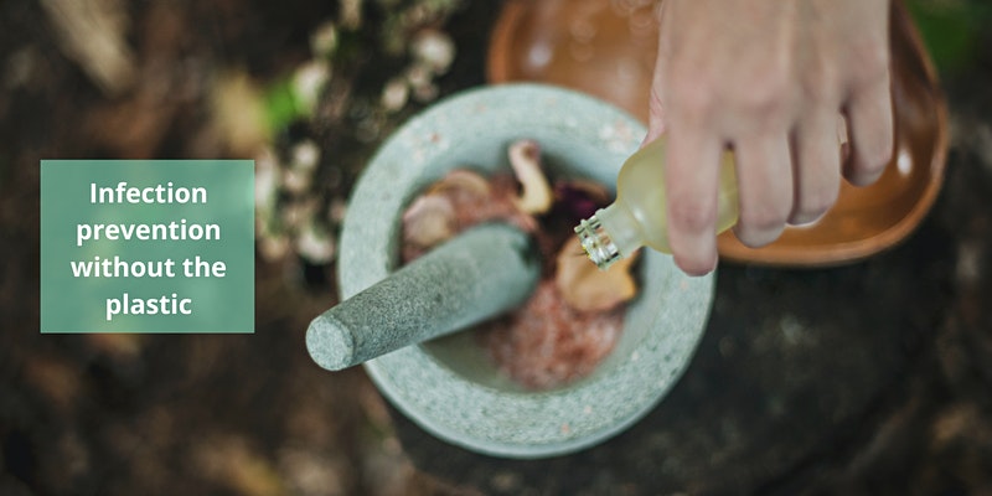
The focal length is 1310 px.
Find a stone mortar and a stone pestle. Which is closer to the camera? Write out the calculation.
Stone mortar: pixel (458, 360), depth ~ 53.0 cm
Stone pestle: pixel (428, 298), depth ~ 46.9 cm
Compare the depths: 46.9 < 53.0
Closer: stone pestle
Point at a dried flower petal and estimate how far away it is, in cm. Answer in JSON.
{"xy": [592, 280], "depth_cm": 53.2}
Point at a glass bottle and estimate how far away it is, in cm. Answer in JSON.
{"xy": [646, 208], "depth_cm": 44.1}
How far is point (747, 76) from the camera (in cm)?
41.5
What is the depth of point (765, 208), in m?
0.416
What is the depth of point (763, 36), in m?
0.417
